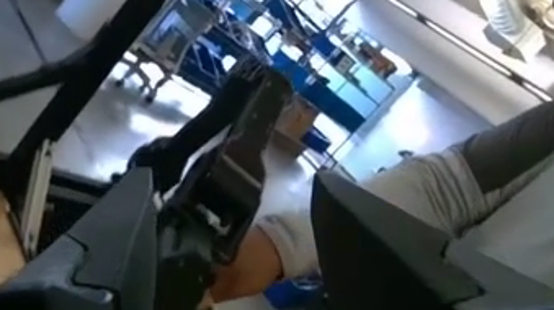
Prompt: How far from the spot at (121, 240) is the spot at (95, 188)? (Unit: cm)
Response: 88 cm

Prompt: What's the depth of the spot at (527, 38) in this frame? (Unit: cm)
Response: 487 cm

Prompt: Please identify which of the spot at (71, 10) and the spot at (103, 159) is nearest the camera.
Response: the spot at (103, 159)

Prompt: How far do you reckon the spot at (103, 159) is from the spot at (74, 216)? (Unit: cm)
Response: 242 cm

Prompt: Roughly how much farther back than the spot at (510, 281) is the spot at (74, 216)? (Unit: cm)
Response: 78 cm

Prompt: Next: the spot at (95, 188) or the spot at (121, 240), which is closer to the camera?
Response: the spot at (121, 240)

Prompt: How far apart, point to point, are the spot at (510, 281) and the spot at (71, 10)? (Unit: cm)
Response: 509 cm

